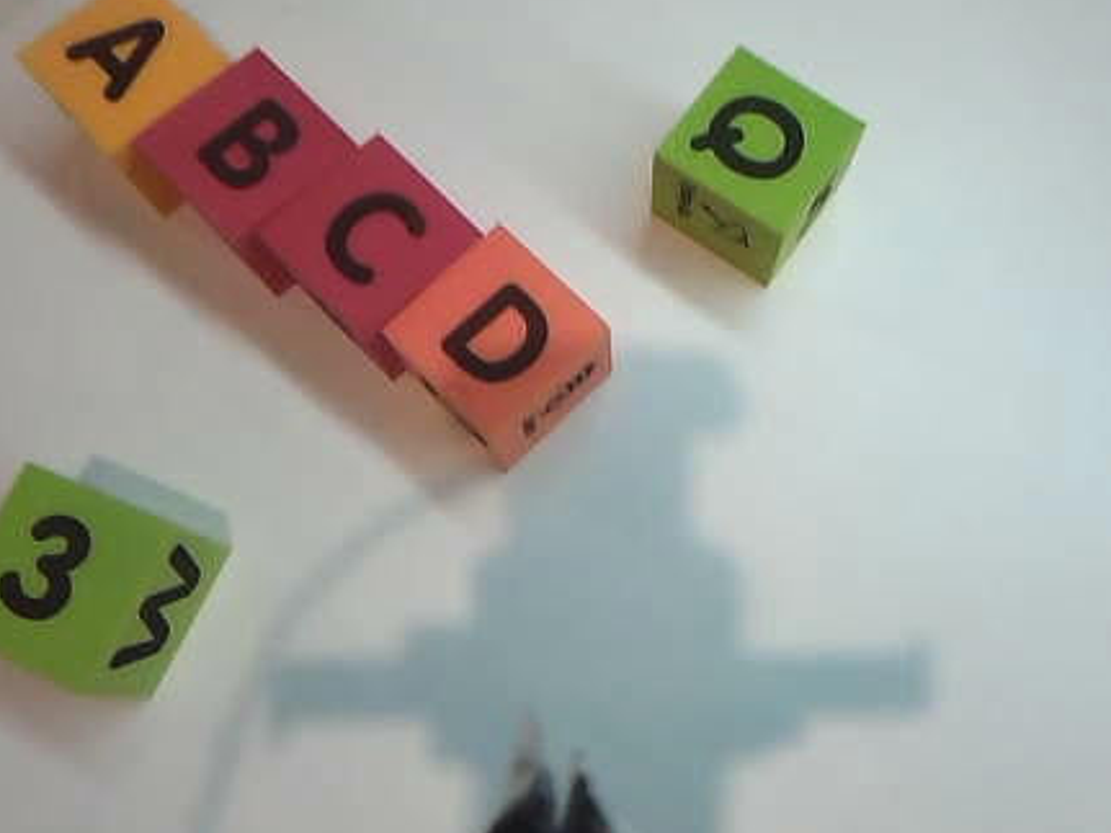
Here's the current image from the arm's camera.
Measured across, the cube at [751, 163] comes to 53 millimetres.
